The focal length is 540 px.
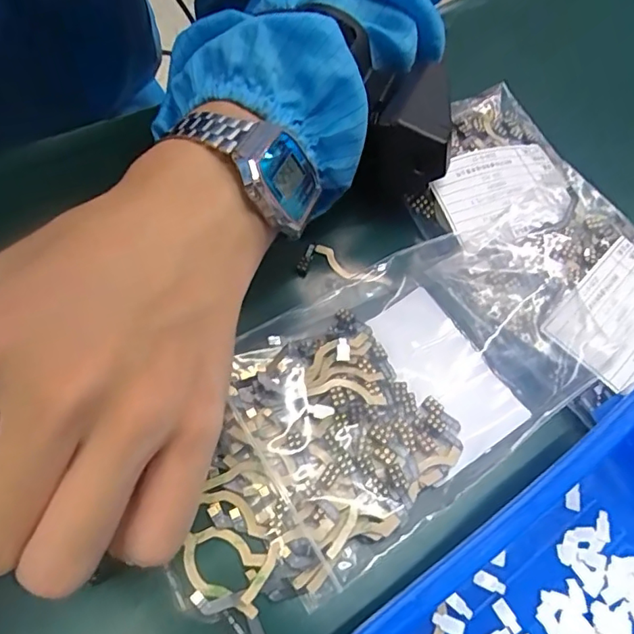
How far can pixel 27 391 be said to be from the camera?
127 mm

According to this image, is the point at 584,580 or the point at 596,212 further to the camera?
the point at 596,212

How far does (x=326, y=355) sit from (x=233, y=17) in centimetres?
13.8

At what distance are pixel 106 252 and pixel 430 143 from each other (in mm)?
138

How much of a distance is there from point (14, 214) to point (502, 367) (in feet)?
0.802

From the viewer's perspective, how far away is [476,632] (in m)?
0.176

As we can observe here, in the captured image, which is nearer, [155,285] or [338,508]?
[155,285]

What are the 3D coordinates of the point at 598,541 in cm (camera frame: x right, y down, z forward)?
(10.0, 8.0, 19.1)

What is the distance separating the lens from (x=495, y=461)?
195 millimetres

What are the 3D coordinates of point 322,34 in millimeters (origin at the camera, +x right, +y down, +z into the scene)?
(2, -106, 202)

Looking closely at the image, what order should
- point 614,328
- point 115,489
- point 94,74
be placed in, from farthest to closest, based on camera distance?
point 94,74 → point 614,328 → point 115,489

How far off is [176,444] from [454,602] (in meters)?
0.107

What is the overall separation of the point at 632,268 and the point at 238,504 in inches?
7.50

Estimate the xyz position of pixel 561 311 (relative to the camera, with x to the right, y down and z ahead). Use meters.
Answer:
(0.100, -0.002, 0.221)

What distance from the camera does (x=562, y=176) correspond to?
0.264 metres

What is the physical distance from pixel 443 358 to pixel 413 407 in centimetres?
3.6

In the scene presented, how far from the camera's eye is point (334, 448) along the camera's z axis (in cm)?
19.9

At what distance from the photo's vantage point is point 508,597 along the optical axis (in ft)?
0.594

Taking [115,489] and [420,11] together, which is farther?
[420,11]

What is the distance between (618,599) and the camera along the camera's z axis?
18.3 centimetres

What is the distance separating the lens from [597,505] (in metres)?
0.197

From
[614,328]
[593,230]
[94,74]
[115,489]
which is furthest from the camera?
[94,74]

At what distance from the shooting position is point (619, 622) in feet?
0.589
